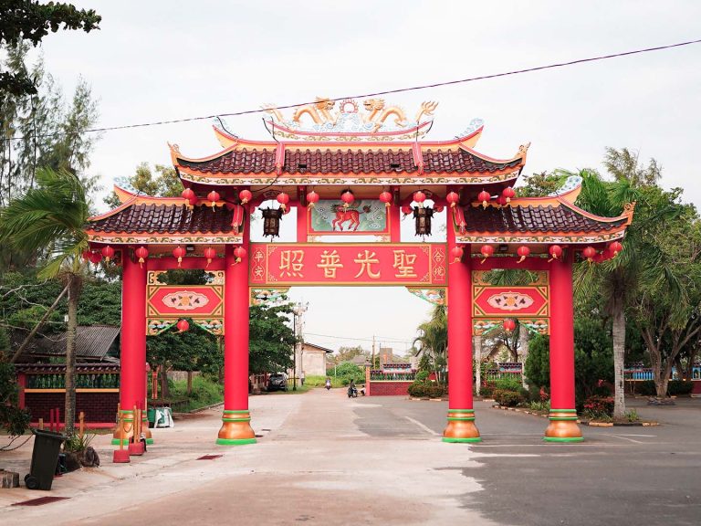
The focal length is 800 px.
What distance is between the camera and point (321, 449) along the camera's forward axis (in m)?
16.1

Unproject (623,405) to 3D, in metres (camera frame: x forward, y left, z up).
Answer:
(23.03, -7.84, -4.10)

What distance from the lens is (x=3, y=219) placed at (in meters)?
15.0

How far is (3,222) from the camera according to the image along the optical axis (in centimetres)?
1493

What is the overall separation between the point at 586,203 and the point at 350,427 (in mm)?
9306

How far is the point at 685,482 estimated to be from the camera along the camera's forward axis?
11000mm

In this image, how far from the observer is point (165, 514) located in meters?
8.56

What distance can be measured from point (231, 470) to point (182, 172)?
6983mm

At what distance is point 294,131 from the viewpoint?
60.8 feet

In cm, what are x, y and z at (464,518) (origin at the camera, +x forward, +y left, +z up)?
(838, -119, -266)

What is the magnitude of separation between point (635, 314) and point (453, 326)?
2076 cm

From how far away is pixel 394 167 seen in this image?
17297mm

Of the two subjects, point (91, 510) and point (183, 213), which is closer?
point (91, 510)

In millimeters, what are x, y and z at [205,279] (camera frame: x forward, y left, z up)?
(34031, 6134, -716)

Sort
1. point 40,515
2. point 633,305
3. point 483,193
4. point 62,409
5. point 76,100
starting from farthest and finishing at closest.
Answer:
point 76,100, point 633,305, point 62,409, point 483,193, point 40,515

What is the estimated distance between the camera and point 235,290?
57.8ft

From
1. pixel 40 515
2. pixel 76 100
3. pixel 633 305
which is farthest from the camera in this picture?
pixel 76 100

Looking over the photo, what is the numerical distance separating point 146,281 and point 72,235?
215 cm

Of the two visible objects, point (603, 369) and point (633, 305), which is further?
point (633, 305)

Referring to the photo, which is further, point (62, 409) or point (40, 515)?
point (62, 409)

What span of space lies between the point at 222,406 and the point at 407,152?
79.5ft

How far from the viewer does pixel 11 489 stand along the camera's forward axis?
420 inches

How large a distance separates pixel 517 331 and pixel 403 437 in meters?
32.9
